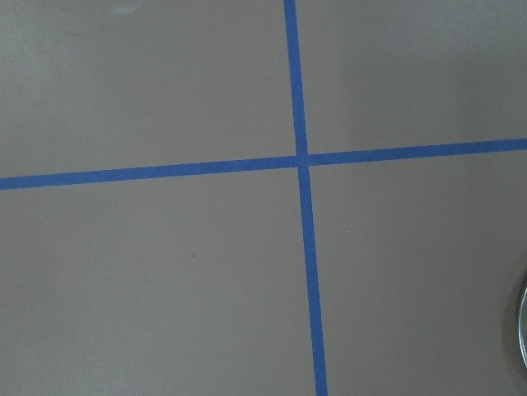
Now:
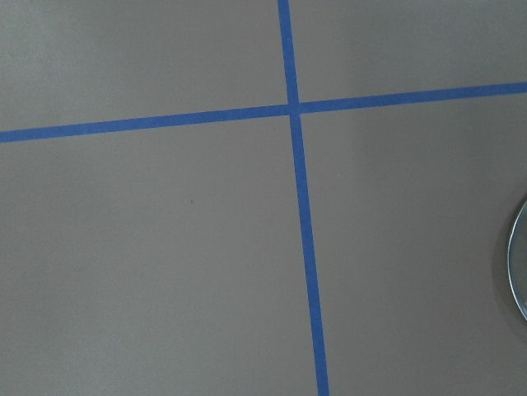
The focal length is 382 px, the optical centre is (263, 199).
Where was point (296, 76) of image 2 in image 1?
[305, 126]
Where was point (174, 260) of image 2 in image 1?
[174, 317]
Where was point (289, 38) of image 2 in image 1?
[299, 86]
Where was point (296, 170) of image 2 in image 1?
[303, 224]
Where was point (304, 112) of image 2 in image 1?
[312, 164]
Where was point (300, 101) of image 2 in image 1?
[309, 153]
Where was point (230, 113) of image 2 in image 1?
[235, 164]
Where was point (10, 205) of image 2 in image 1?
[2, 257]
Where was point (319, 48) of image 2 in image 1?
[329, 97]
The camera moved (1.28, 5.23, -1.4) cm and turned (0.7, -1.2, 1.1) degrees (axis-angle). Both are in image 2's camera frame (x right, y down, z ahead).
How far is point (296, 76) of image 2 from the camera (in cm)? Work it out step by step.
In image 1: (305, 126)
Lens distortion: small
Without the rotation = (305, 126) rotated by (-0.7, 1.2, -1.1) degrees = (312, 130)
Disparity in y = 130 − 76 = 54 px
Pixels from centre = 130 − 199 = -69 px
Depth = (focal length × move down − pixels from centre × move ahead) ÷ disparity = (382 × 5.23 − (-69) × (-1.4)) ÷ 54 = (1997.86 − 96.6) ÷ 54 = 1901.26 ÷ 54 = 35.2 cm
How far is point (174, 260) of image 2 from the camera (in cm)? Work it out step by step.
In image 1: (174, 317)
Lens distortion: small
Without the rotation = (174, 317) rotated by (-0.7, 1.2, -1.1) degrees = (184, 323)
Disparity in y = 323 − 260 = 63 px
Pixels from centre = 323 − 199 = 124 px
Depth = (focal length × move down − pixels from centre × move ahead) ÷ disparity = (382 × 5.23 − 124 × (-1.4)) ÷ 63 = (1997.86 − (-173.6)) ÷ 63 = 2171.46 ÷ 63 = 34.5 cm
